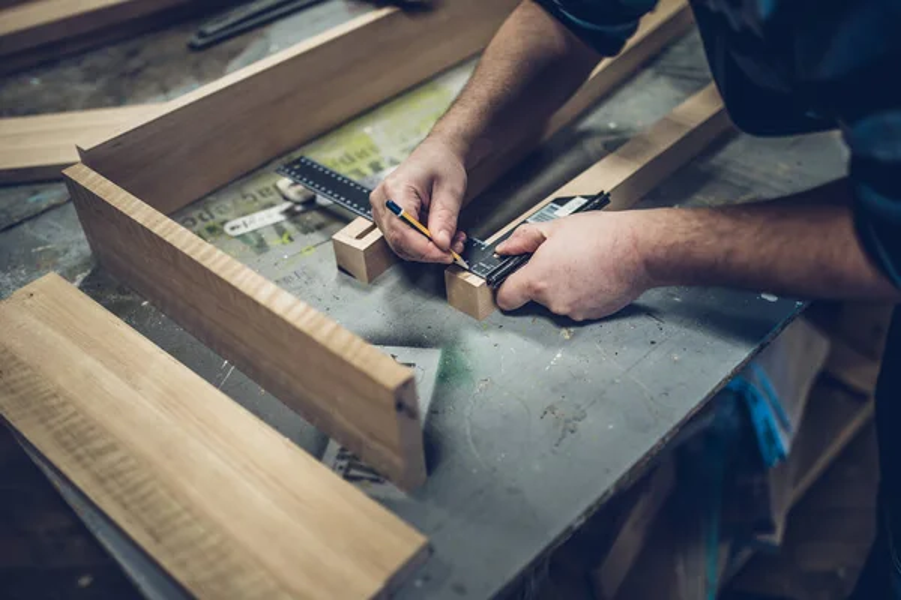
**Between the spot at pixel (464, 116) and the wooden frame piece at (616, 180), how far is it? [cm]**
Around 15.1 cm, point to point.

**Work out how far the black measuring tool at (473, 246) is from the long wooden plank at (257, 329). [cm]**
Approximately 21.2 cm.

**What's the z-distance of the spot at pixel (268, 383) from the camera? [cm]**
94.2 cm or so.

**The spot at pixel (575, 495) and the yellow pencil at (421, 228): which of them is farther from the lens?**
The yellow pencil at (421, 228), I'd say.

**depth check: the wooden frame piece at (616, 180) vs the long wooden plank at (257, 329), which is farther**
It would be the wooden frame piece.

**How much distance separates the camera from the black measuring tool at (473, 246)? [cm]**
Close to 101.5 cm.

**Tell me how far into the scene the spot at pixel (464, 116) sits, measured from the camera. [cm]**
Looks like 109.4 cm.

